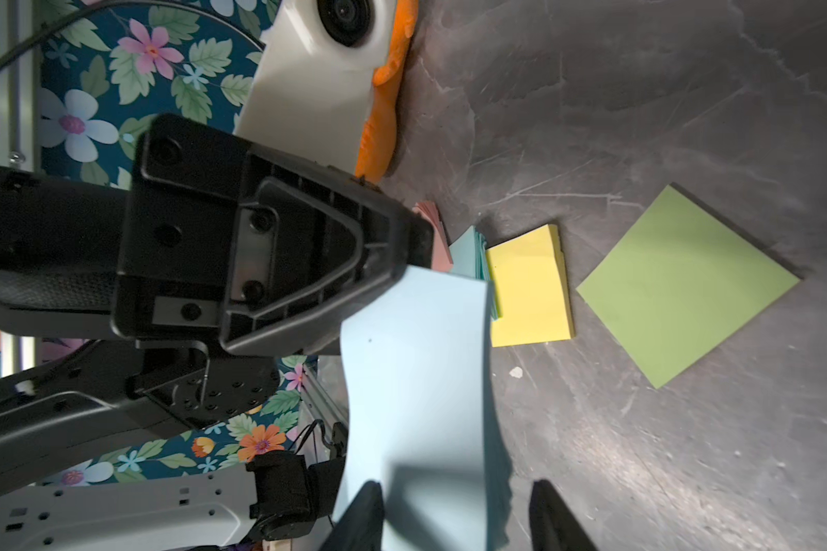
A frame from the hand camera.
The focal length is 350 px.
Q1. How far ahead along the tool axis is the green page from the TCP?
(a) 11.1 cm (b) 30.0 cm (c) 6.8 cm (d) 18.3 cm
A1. (a) 11.1 cm

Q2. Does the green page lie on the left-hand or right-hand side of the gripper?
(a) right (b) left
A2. (a) right

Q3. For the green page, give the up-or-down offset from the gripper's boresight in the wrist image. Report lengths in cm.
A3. Up: 1.3 cm.

